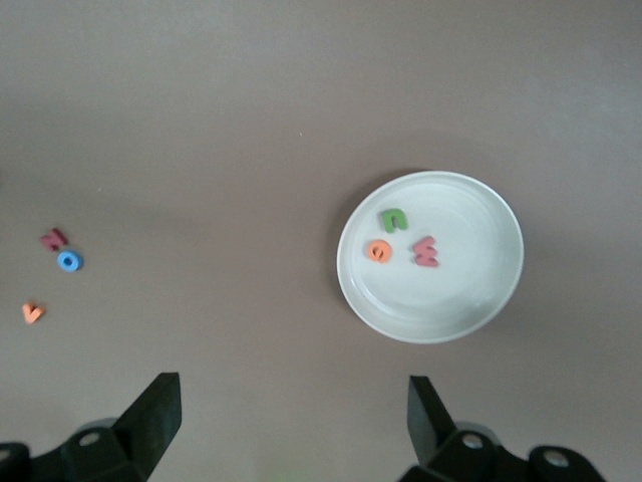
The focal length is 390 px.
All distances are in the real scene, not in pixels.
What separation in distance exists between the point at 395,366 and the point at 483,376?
0.110 meters

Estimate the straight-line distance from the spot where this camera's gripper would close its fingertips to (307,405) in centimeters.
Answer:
38.6

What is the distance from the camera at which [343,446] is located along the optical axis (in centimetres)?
53.5

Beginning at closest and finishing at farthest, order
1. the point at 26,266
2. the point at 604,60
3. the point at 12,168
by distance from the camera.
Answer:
1. the point at 604,60
2. the point at 12,168
3. the point at 26,266

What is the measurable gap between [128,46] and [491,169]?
0.390m

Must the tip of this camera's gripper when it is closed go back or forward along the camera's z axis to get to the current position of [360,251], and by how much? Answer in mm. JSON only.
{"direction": "forward", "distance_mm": 271}

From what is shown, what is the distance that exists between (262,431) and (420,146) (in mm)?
429

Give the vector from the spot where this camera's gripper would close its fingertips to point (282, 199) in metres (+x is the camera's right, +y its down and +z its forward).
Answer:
(-0.034, -0.107, 0.264)

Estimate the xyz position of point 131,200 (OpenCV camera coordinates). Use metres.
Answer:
(-0.218, -0.048, 0.439)

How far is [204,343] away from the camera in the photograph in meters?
0.497

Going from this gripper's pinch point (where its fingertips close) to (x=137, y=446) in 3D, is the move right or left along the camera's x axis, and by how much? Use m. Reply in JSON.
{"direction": "left", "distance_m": 0.045}

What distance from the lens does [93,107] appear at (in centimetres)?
40.8

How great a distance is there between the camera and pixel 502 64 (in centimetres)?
37.2

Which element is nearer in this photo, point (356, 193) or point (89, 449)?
point (89, 449)

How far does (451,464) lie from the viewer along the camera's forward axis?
9.6 centimetres

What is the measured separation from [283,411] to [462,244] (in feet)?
1.055

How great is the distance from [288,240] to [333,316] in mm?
110

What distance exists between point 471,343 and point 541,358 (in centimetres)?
8.7

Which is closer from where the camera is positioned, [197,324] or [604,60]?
[604,60]

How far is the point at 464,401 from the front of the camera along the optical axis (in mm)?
497

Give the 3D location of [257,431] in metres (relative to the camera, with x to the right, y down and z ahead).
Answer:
(-0.092, 0.262, 0.537)

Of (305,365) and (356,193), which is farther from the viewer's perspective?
(305,365)

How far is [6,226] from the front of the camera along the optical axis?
1.506 feet

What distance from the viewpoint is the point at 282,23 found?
14.65 inches

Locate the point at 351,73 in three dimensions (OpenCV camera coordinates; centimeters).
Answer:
(2.8, -16.7, 38.3)

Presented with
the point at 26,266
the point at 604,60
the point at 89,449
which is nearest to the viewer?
the point at 89,449

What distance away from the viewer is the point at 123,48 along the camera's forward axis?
0.387 metres
